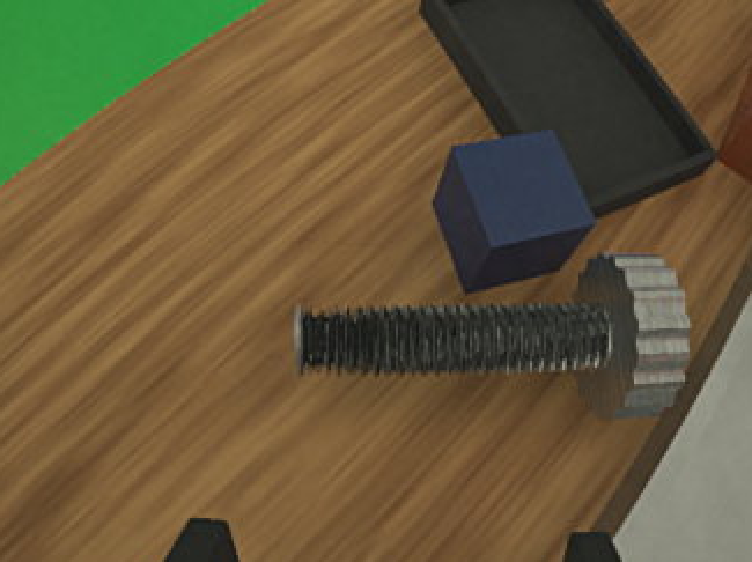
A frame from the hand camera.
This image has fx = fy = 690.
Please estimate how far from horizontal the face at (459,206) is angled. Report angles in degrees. 90 deg
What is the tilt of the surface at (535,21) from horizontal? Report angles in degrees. 0 deg
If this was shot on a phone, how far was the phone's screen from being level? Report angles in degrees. 24 deg
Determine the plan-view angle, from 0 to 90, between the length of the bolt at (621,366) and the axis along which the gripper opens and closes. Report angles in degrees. 5 deg
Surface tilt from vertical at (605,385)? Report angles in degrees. 0 deg
